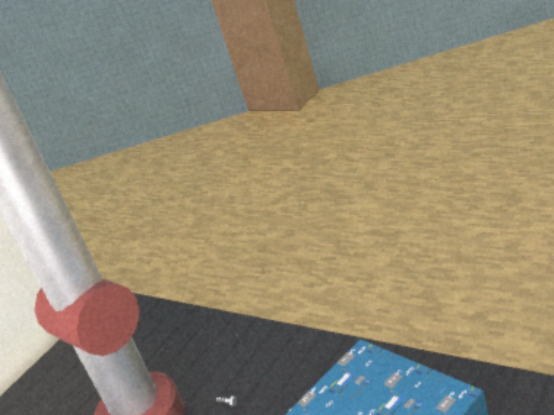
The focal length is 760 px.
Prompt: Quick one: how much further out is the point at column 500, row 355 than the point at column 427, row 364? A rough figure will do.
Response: 1.2 metres

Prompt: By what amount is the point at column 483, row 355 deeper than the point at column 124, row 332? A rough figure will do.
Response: 1.2 metres

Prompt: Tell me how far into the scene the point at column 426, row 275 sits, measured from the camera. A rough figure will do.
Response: 2.3 metres

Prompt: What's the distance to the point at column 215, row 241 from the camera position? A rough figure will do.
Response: 2.8 metres

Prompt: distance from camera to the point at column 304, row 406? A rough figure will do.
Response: 0.7 metres

